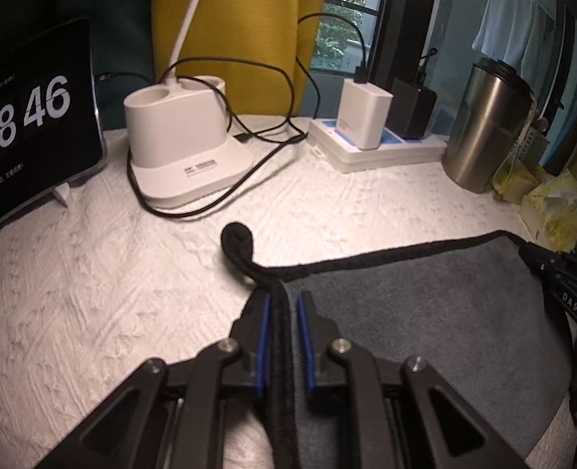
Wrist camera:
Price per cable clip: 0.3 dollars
Distance of the power strip at (374, 148) from the lens (inches)?
9 inches
From pixel (309, 233), how far is the dark grey towel at (421, 295) (inches)?
3 inches
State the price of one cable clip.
One cable clip costs 0.3 dollars.
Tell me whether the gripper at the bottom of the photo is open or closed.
The gripper is closed, with its fingers pinched together on something.
Measure how far pixel (307, 185) and the power strip at (374, 148) are from each other. Give it in inches.
3 inches
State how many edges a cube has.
A cube has 12 edges.
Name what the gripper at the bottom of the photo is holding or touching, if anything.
It is holding a dark grey cloth with black trim.
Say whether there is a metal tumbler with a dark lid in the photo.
Yes, a metal tumbler with a dark lid is standing on the table.
